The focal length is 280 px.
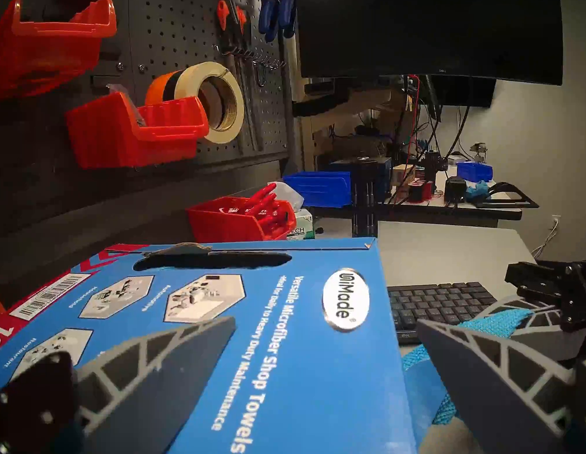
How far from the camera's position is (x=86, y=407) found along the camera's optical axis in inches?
2.17

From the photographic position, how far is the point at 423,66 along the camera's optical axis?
558 mm

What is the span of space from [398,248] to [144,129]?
54.8cm

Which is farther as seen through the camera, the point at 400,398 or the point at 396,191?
the point at 396,191

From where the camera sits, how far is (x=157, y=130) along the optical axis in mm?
287

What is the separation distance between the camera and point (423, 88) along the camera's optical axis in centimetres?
137.0

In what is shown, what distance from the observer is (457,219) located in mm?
894

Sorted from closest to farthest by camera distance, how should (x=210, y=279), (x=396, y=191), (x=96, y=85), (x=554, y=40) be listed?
(x=210, y=279), (x=96, y=85), (x=554, y=40), (x=396, y=191)

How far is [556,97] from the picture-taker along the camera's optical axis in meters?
1.642

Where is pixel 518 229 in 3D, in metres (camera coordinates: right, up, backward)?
(1.860, -0.001, -2.043)

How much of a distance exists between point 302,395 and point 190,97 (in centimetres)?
35.8

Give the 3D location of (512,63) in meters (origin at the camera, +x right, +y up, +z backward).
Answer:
(0.475, 0.371, -0.518)

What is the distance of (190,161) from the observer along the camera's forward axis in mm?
531

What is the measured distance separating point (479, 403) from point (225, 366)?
0.082m

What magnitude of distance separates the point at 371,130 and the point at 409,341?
158.9 cm

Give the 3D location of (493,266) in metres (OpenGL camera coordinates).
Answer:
(0.398, -0.074, -0.504)

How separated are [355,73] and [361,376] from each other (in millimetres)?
638

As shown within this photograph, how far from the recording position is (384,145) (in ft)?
4.351

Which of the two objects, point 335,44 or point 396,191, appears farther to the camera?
point 396,191

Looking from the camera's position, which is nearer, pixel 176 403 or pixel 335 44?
pixel 176 403

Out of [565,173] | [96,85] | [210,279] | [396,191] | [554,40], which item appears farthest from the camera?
[565,173]

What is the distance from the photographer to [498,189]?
884 millimetres

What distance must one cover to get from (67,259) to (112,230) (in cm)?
7.7
